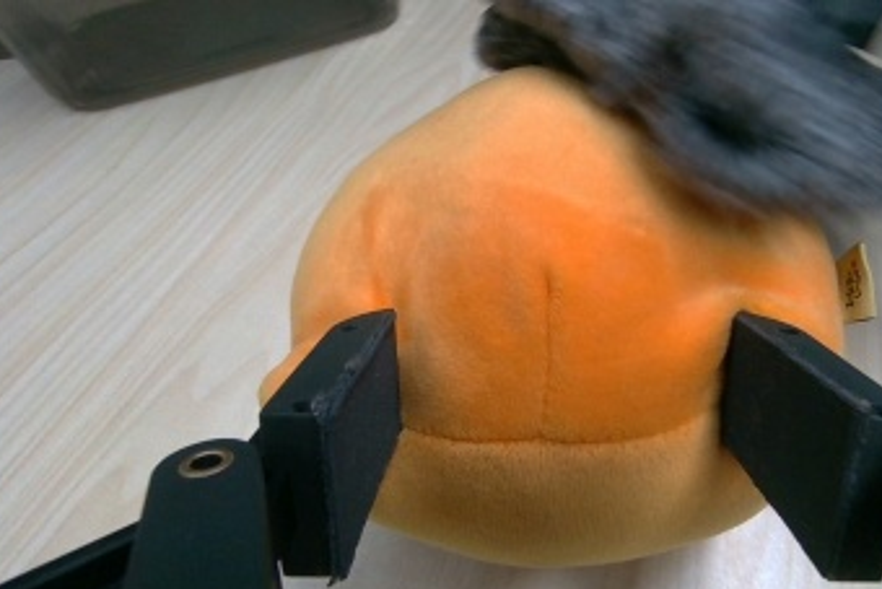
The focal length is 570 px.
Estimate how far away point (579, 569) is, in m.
0.155
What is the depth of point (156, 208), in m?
0.250
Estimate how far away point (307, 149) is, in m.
0.271
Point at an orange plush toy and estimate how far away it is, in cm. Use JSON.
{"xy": [546, 312], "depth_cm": 8.9}
